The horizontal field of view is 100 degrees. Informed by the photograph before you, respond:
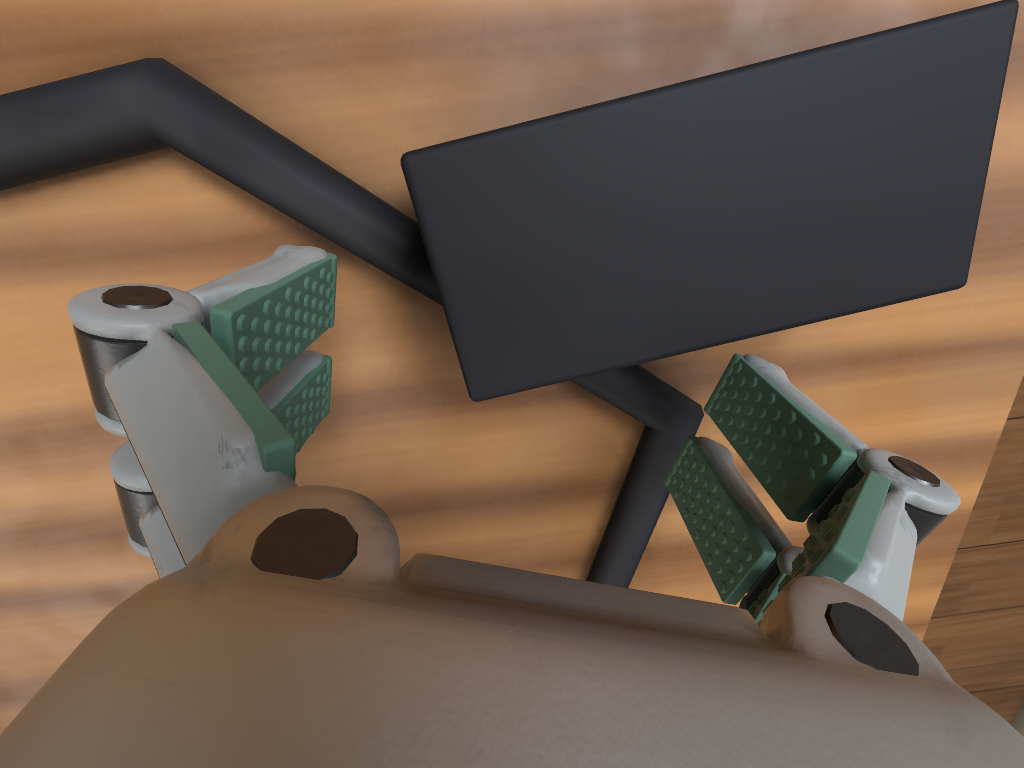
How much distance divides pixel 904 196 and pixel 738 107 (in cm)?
4.6

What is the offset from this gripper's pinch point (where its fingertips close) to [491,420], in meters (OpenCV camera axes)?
(-0.012, 0.015, 0.041)

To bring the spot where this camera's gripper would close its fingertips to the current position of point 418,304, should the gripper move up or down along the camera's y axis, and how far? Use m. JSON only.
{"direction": "up", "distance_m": 0.028}

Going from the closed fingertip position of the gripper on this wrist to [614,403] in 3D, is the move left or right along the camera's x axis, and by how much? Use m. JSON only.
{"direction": "right", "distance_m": 0.034}

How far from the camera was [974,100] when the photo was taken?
0.09 metres

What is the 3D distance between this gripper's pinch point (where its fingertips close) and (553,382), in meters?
0.02

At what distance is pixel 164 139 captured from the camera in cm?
11.8

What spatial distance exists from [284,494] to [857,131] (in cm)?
12.8

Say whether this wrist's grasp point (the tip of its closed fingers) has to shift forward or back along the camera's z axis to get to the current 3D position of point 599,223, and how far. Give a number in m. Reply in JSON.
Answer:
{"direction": "back", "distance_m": 0.033}

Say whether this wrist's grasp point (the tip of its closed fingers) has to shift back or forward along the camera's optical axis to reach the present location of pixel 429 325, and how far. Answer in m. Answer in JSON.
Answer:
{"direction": "forward", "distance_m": 0.025}

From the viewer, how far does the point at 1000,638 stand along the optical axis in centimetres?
139.2

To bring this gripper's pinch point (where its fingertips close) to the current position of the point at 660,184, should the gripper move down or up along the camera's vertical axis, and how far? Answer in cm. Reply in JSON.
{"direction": "up", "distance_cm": 4.4}

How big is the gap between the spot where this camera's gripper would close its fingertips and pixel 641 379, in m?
0.05

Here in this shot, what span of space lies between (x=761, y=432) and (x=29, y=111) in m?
0.21

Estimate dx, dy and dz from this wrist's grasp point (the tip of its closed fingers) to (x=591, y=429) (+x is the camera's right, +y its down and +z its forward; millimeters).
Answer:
(29, 19, 45)

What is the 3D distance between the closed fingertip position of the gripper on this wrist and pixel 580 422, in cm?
5.2

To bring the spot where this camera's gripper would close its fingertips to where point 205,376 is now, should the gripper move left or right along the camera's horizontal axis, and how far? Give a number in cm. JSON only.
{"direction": "left", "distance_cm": 4.3}

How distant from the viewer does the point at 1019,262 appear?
0.16m

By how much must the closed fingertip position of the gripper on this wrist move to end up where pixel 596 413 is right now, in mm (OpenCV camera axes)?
(30, 12, 42)

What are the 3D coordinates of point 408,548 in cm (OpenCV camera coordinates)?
(-4.6, 7.4, 19.2)
